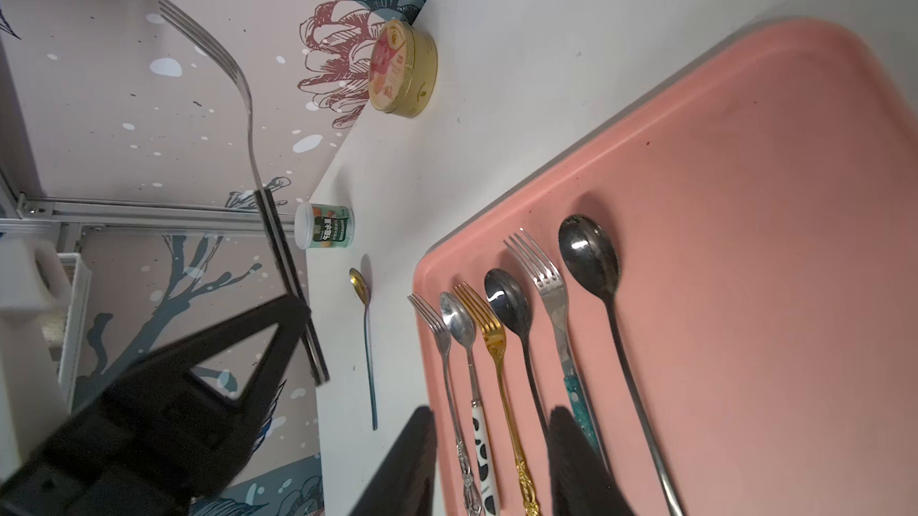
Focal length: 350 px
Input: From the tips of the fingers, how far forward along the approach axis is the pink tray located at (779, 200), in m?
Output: I'd say 0.097 m.
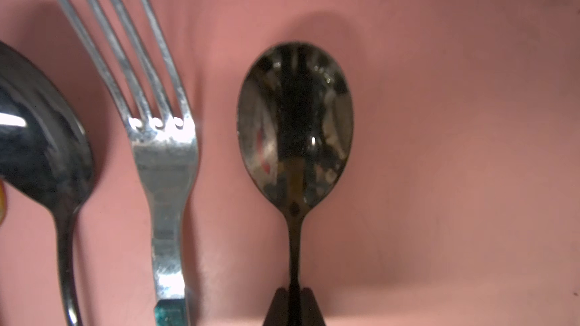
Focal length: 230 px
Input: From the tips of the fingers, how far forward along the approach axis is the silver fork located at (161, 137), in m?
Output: I'd say 0.018 m.
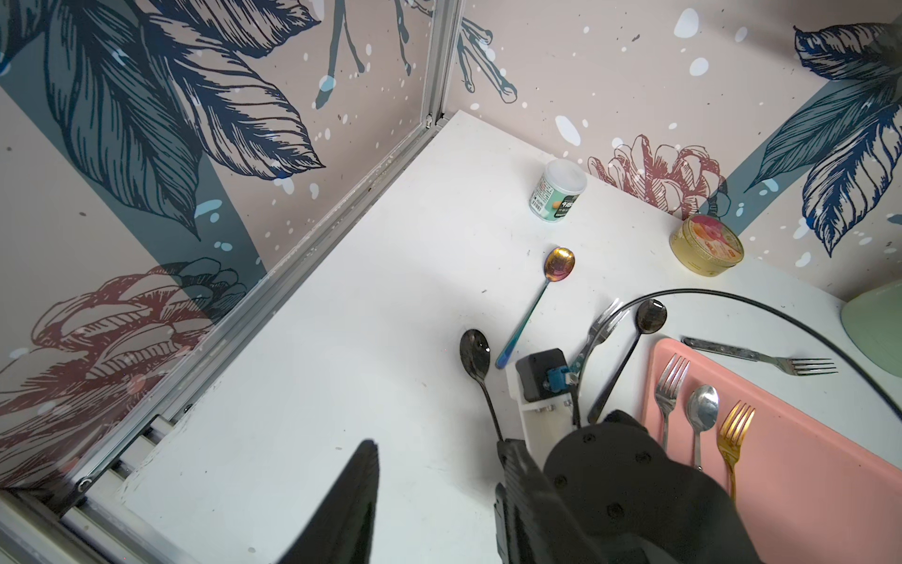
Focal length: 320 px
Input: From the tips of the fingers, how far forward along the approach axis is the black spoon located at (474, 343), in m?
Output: I'd say 0.233 m.
